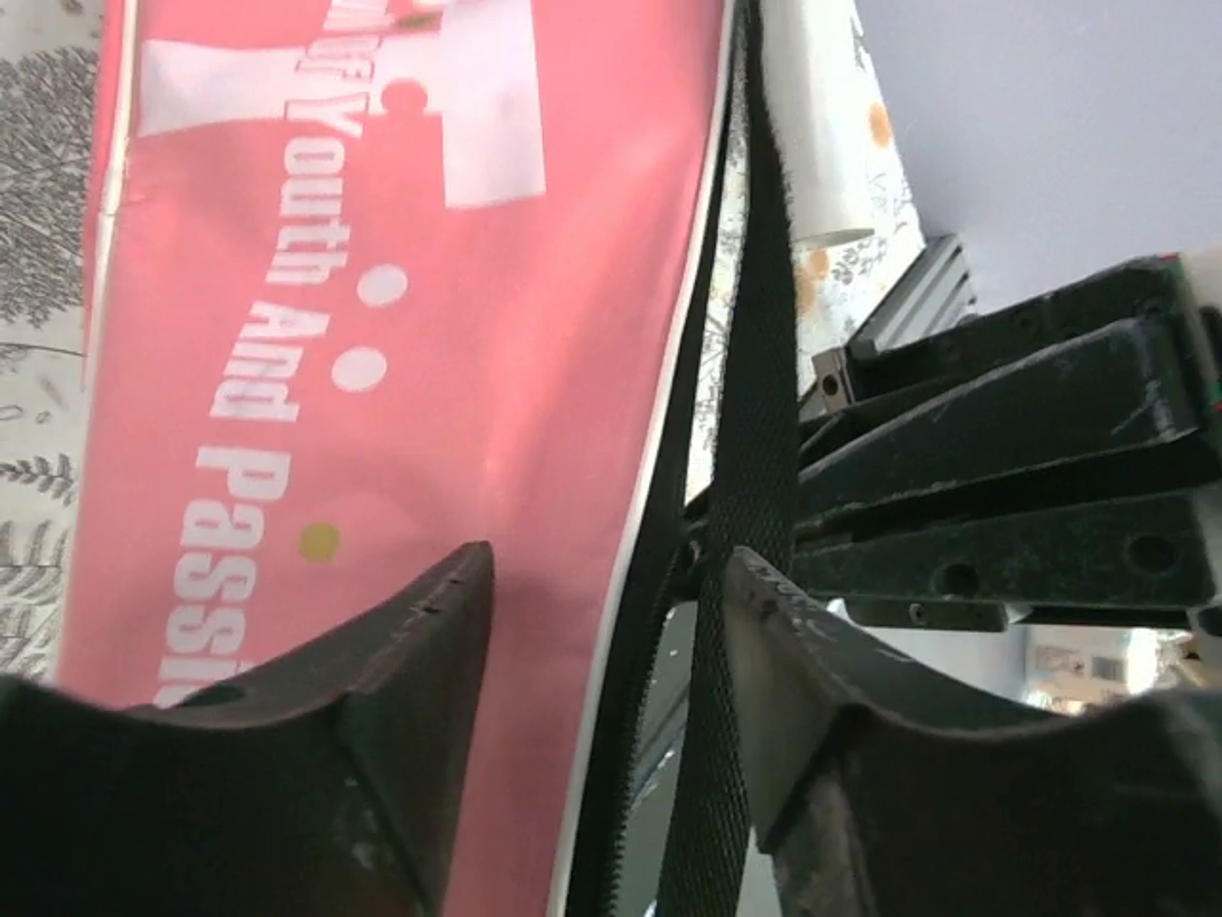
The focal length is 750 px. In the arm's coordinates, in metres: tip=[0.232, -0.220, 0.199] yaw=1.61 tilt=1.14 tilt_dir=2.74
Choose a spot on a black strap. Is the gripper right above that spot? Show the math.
Black strap: pixel (753, 495)
Going straight down, the gripper lands at: (531, 558)
Gap right in the picture ≈ 0.027 m
Gap up in the picture ≈ 0.014 m
Picture right, in the arm's axes = (cos(yaw), sin(yaw)) = (cos(1.61), sin(1.61)) = (-0.039, 0.999)
Picture up, in the arm's axes = (-sin(yaw), cos(yaw)) = (-0.999, -0.039)
Move = gap right × picture right + gap up × picture up = 0.027 × (-0.039, 0.999) + 0.014 × (-0.999, -0.039) = (-0.015, 0.026) m
Goal = tip + move = (0.232, -0.220) + (-0.015, 0.026) = (0.217, -0.194) m
Length of the move = √((-0.015)² + 0.026²) = 0.030 m
Lined up (within 0.02 m)? 0.030 ≥ 0.02, so no
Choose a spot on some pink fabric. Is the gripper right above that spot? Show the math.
Pink fabric: pixel (302, 438)
Going straight down, the gripper lands at: (531, 558)
Gap right in the picture ≈ -0.036 m
Gap up in the picture ≈ 0.027 m
Picture right, in the arm's axes = (cos(yaw), sin(yaw)) = (cos(1.61), sin(1.61)) = (-0.039, 0.999)
Picture up, in the arm's axes = (-sin(yaw), cos(yaw)) = (-0.999, -0.039)
Move = gap right × picture right + gap up × picture up = -0.036 × (-0.039, 0.999) + 0.027 × (-0.999, -0.039) = (-0.026, -0.037) m
Goal = tip + move = (0.232, -0.220) + (-0.026, -0.037) = (0.206, -0.257) m
Length of the move = √((-0.026)² + (-0.037)²) = 0.045 m
Lined up (within 0.02 m)? 0.045 ≥ 0.02, so no
